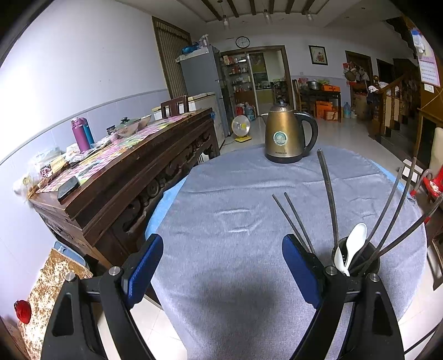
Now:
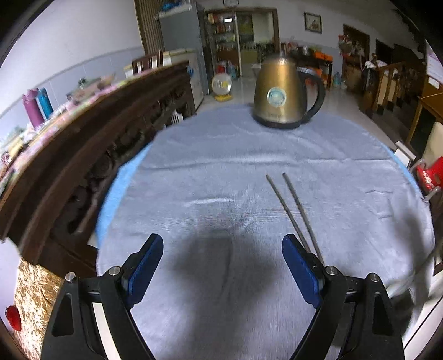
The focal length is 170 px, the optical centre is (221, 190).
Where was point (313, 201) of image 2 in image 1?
[305, 209]
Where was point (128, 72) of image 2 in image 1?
[156, 113]
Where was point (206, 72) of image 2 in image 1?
[225, 114]
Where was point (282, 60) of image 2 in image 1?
[282, 108]
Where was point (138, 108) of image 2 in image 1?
[177, 148]
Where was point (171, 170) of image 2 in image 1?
[205, 194]
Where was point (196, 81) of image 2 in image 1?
[218, 123]
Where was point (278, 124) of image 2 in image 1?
[283, 158]
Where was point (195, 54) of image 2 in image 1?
[215, 98]
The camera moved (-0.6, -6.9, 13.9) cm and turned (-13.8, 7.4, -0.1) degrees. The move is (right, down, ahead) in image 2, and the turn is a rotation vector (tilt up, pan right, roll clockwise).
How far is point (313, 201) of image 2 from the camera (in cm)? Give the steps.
In image 1: (305, 209)
Lens distortion: too large to triangulate
Depth ≈ 27.4 cm
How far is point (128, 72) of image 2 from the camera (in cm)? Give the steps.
In image 1: (156, 113)
Lens distortion: too large to triangulate
Depth ≈ 118.9 cm
